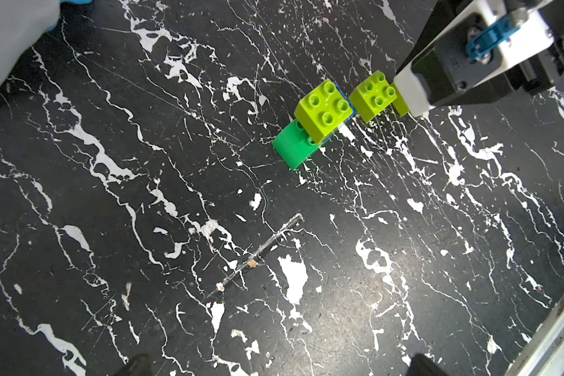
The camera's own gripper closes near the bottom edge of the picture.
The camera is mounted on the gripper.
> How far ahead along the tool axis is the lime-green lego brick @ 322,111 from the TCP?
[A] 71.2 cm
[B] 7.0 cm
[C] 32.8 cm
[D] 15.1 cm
[D]
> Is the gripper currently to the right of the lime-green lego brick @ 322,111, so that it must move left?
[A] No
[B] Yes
[A]
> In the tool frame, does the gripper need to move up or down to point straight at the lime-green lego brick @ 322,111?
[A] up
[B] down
[A]
